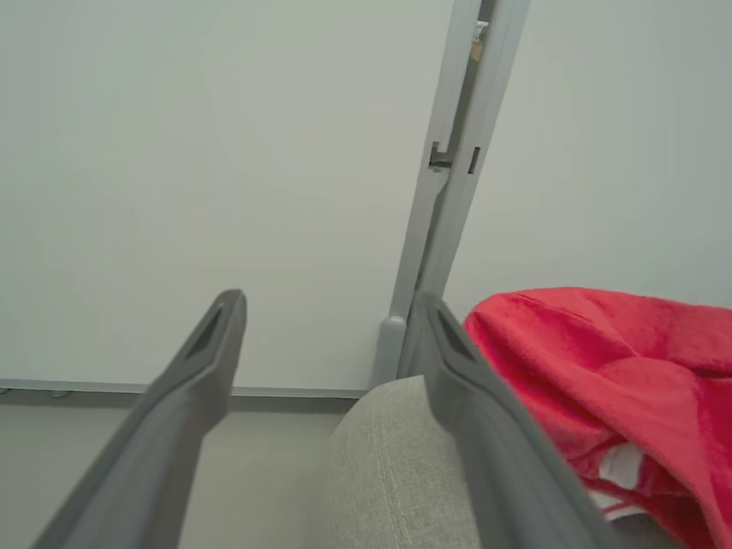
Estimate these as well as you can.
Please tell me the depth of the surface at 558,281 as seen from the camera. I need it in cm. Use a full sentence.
The surface at 558,281 appears at a camera distance of 68.0 cm.
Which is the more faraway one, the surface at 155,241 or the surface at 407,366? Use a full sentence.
For the surface at 155,241 versus the surface at 407,366, the deeper object is the surface at 407,366.
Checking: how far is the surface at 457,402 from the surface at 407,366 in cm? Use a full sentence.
From the surface at 457,402 to the surface at 407,366 it is 62.7 cm.
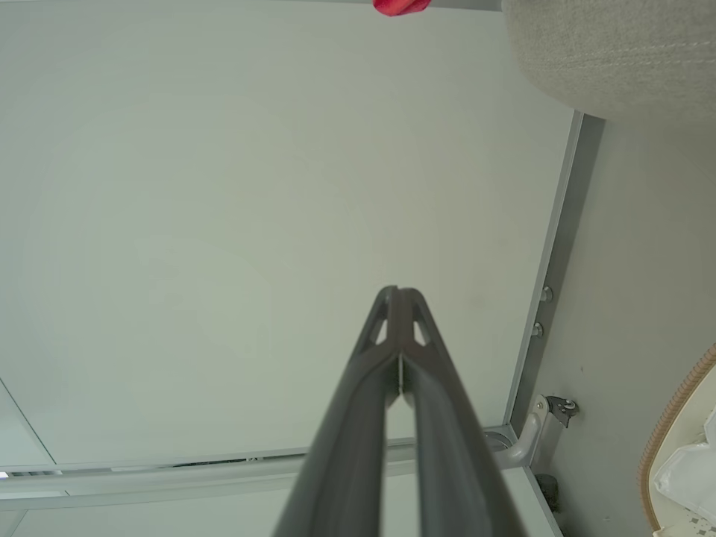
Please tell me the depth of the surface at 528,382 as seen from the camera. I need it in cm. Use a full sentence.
The surface at 528,382 appears at a camera distance of 96.1 cm.
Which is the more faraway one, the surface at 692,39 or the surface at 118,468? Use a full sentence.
For the surface at 692,39 versus the surface at 118,468, the deeper object is the surface at 118,468.
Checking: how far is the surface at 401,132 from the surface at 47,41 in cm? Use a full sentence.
From the surface at 401,132 to the surface at 47,41 it is 55.2 cm.
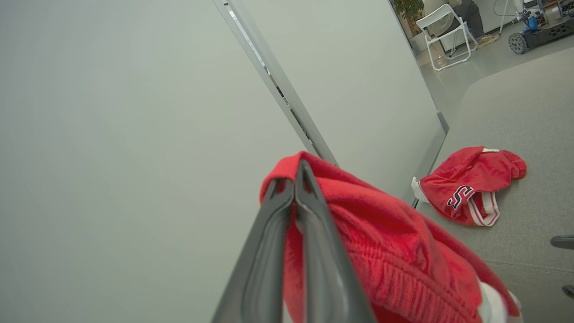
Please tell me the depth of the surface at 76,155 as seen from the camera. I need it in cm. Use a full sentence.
The surface at 76,155 appears at a camera distance of 38.3 cm.
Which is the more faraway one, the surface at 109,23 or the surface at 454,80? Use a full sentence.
For the surface at 109,23 versus the surface at 454,80, the deeper object is the surface at 454,80.
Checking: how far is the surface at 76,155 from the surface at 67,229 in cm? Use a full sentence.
From the surface at 76,155 to the surface at 67,229 it is 13.2 cm.
